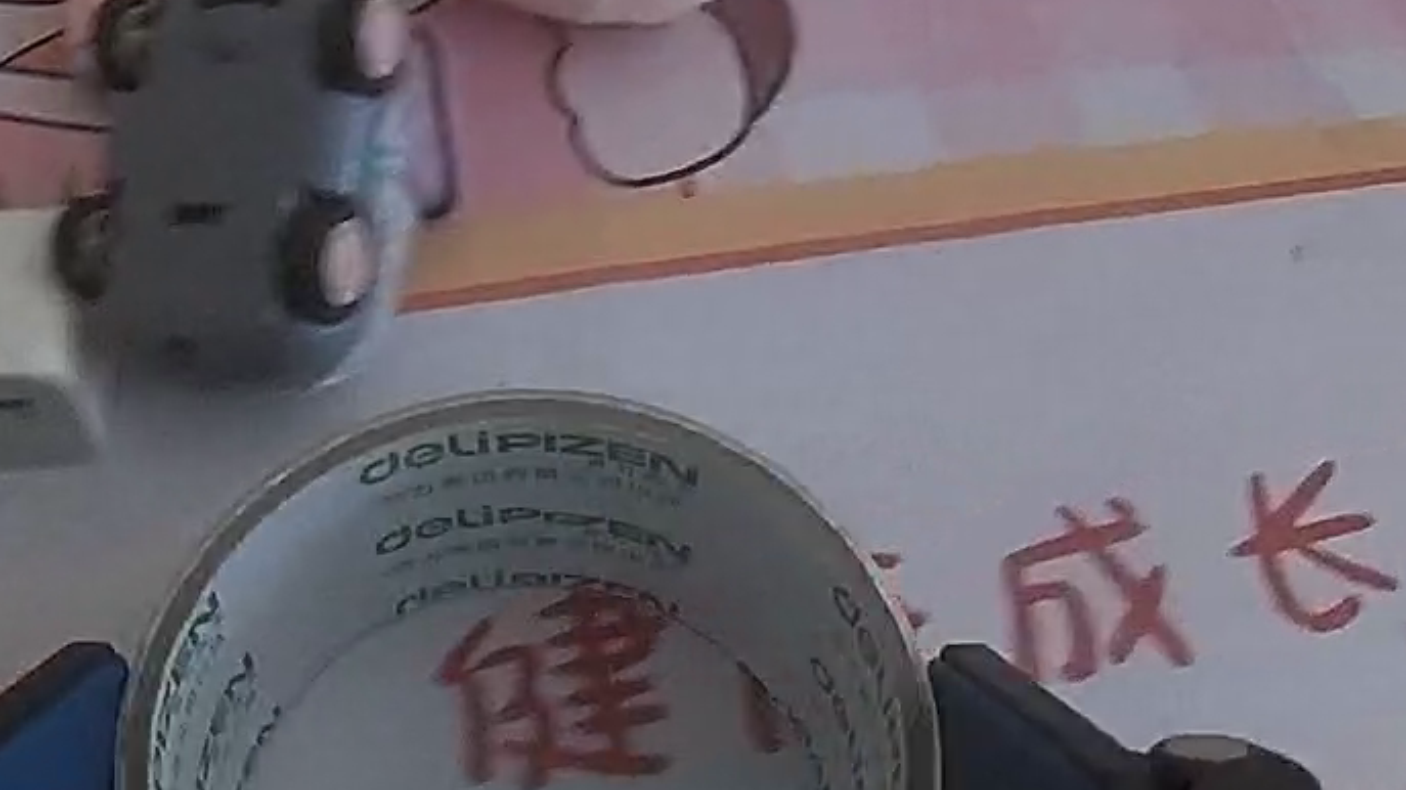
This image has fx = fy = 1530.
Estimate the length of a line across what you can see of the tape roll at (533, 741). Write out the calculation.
Physical size ≈ 7.1 cm
Opposite edges: (121, 741), (936, 741)
Size in pixels = 936 − 121 = 815 px
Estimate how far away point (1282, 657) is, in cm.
19.3
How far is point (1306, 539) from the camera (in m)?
0.204
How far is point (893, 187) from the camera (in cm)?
24.3
